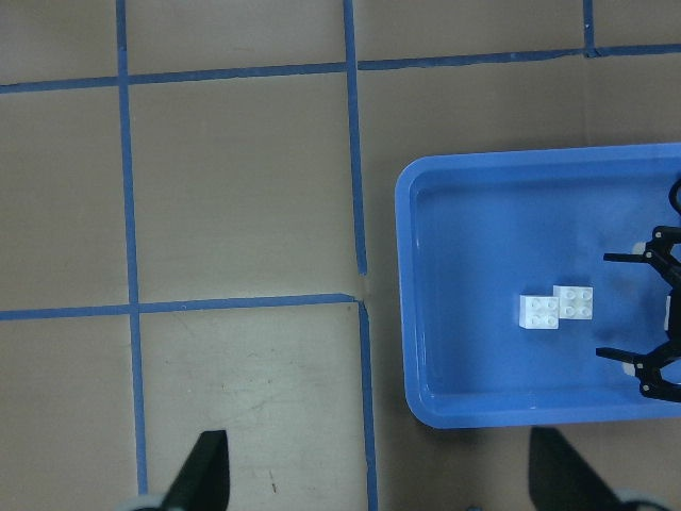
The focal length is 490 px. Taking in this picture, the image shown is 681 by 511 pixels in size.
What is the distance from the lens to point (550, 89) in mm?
510

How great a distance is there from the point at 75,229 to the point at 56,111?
128mm

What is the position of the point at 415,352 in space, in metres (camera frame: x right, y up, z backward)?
(0.069, -0.096, -0.482)

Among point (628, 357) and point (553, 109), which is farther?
point (553, 109)

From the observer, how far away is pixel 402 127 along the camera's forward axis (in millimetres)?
514

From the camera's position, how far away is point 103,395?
522 millimetres

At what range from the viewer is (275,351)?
0.517 metres

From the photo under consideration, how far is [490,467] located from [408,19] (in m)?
0.475

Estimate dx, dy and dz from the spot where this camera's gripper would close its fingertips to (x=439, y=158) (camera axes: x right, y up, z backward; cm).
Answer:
(8.1, 15.3, -32.0)

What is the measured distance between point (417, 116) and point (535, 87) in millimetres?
126

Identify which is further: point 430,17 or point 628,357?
point 430,17

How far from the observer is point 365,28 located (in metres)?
0.516

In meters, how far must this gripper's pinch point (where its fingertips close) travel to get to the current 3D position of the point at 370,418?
0.372

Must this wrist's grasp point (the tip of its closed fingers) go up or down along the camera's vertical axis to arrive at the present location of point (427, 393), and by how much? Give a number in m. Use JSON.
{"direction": "down", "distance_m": 0.083}

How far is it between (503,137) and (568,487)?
444mm

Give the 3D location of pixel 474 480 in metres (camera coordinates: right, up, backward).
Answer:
(0.134, -0.235, -0.511)

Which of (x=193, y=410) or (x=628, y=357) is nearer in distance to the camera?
(x=628, y=357)

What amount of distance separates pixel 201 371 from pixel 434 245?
278 millimetres

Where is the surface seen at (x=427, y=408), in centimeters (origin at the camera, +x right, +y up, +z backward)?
(8.0, -15.0, -48.3)

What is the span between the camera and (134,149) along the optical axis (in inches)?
20.57

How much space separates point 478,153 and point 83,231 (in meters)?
0.417

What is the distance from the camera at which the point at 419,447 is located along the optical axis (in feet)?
1.683

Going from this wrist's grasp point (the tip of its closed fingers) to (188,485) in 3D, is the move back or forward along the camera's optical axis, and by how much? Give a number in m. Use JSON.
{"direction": "back", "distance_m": 0.047}

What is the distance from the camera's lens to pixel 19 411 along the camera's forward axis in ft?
1.721

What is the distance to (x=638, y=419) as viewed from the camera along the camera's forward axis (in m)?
0.506
